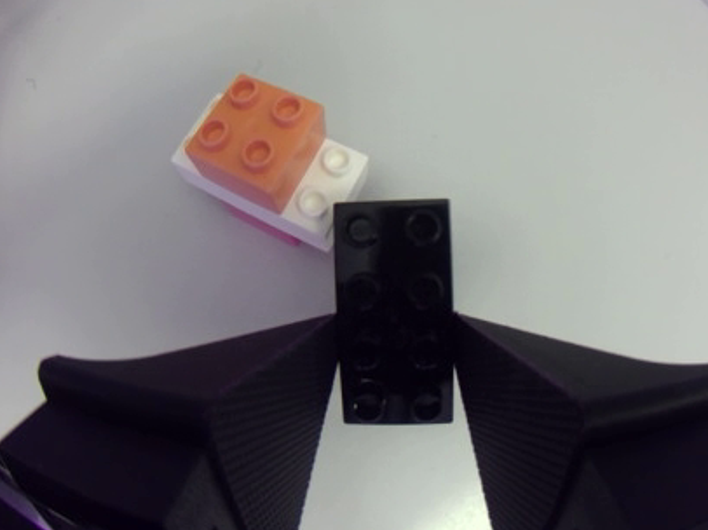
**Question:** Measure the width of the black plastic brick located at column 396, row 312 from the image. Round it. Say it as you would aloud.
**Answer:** Three centimetres

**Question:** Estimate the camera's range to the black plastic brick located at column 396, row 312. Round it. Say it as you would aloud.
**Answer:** Ten centimetres

